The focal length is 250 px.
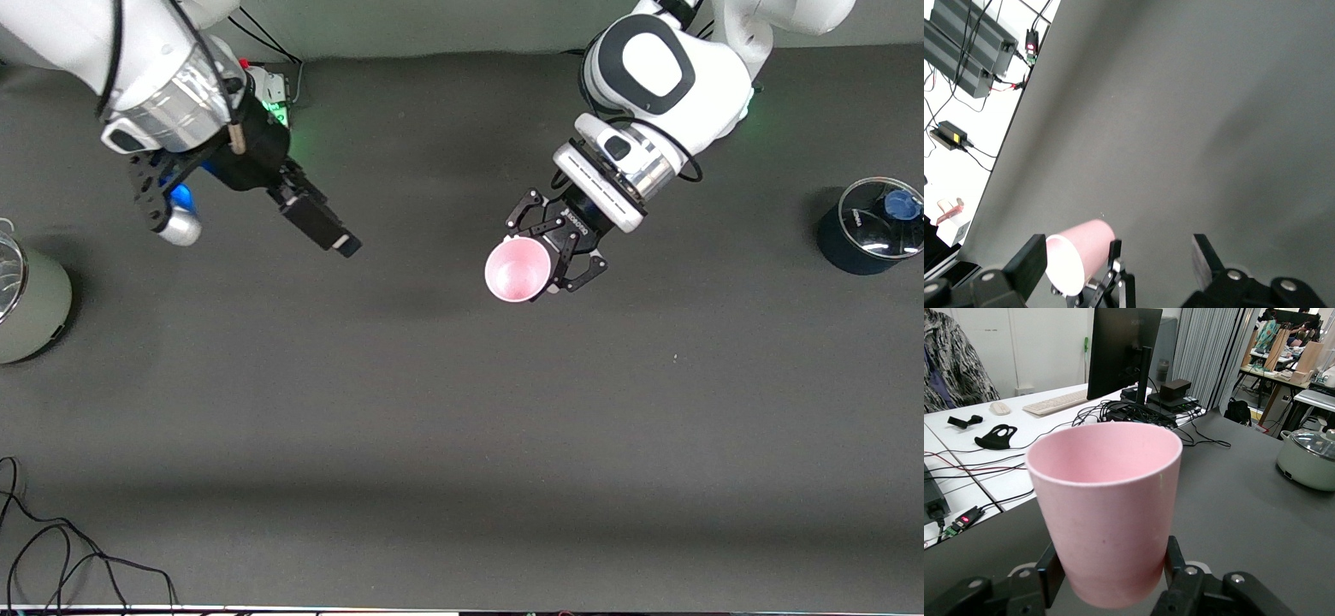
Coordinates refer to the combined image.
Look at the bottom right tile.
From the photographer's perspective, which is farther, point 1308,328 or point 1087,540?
point 1308,328

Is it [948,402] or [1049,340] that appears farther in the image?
[1049,340]

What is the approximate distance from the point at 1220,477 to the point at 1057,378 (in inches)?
84.23

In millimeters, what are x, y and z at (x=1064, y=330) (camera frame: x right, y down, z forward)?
(-635, -1267, 2334)

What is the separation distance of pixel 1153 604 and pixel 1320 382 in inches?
98.11

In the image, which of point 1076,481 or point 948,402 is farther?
point 948,402

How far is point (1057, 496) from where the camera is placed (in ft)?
0.288

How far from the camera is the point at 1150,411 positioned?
1.123 metres

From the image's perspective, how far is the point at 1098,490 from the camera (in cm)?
8.3

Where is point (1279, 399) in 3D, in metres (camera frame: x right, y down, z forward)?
(1.487, -0.668, 2.493)

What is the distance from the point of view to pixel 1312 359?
2098 millimetres

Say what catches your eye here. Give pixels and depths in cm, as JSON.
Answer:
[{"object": "cup", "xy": [1107, 507], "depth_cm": 8.6}]

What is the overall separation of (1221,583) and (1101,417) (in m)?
1.045

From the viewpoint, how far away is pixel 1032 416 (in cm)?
108.4

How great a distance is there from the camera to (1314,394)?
204.9 cm

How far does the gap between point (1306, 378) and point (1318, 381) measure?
0.329 ft

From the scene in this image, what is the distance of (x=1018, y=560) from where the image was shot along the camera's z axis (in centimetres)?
53.0

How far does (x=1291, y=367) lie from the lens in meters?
2.391
